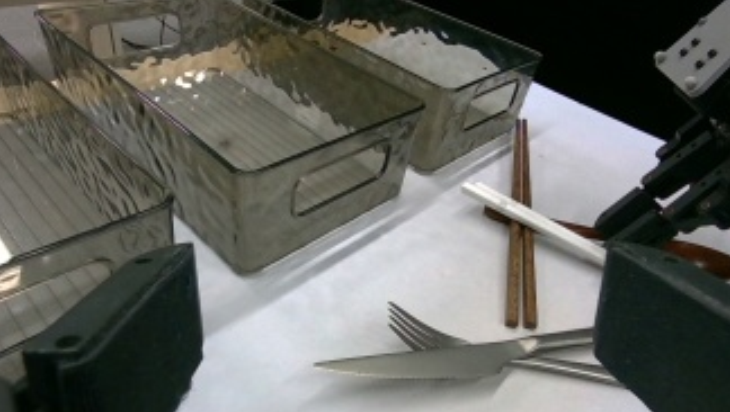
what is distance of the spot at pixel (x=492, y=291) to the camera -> 31.4 cm
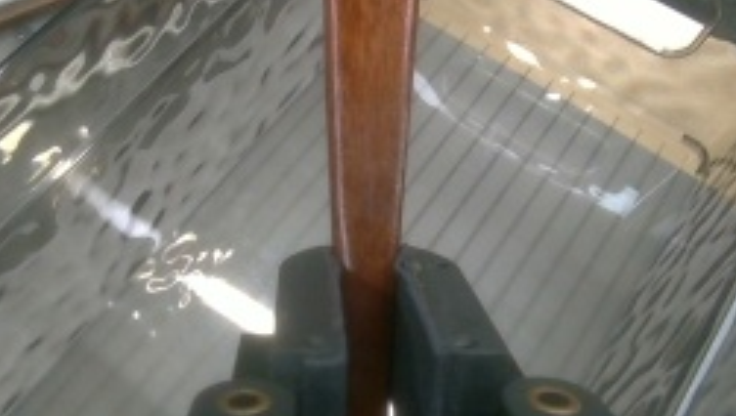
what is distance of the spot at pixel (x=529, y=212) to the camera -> 24.9 cm
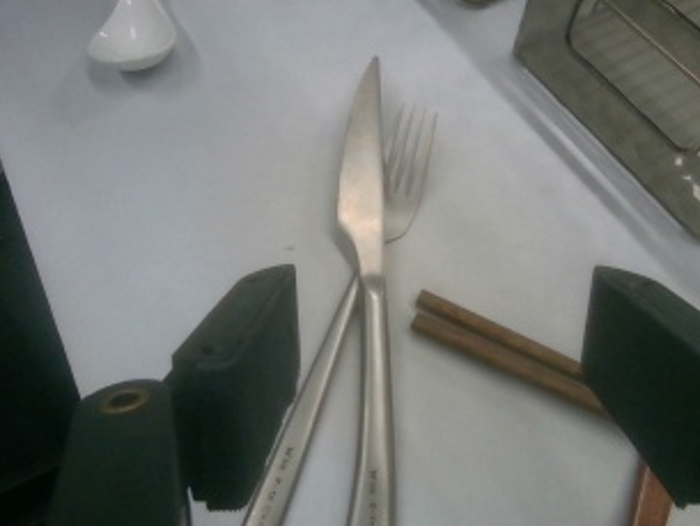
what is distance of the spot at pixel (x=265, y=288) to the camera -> 8.9 cm
